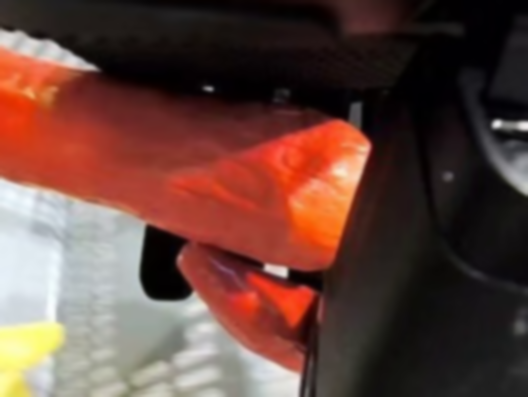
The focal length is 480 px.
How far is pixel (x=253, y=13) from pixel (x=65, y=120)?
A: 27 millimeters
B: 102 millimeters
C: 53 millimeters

C: 53 millimeters

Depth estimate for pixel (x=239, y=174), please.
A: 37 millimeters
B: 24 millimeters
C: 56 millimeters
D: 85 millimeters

D: 85 millimeters

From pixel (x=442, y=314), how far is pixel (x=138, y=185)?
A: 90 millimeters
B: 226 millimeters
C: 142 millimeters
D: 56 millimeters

D: 56 millimeters

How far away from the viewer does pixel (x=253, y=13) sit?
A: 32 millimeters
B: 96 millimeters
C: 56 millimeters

C: 56 millimeters

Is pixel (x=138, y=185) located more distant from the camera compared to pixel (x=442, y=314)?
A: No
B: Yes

B: Yes

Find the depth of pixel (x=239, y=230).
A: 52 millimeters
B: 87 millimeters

B: 87 millimeters

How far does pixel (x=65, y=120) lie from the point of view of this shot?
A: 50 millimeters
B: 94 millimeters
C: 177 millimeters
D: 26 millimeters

B: 94 millimeters

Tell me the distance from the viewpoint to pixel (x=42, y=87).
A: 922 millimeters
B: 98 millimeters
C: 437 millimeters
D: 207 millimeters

B: 98 millimeters

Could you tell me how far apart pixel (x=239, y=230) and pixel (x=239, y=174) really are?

10 millimeters.

